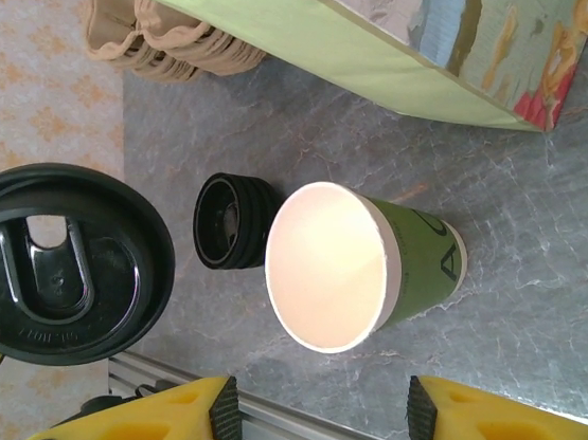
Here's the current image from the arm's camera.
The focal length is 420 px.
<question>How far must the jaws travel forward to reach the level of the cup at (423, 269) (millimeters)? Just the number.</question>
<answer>120</answer>
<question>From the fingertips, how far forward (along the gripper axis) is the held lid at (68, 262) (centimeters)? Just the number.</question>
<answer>7.5</answer>
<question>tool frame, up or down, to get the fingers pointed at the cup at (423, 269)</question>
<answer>down</answer>
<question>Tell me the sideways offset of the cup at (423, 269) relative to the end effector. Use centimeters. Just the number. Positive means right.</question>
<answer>5.3</answer>
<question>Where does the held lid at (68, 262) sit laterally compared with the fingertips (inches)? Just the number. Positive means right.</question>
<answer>-4.0</answer>
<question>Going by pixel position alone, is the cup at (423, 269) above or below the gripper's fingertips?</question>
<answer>above</answer>
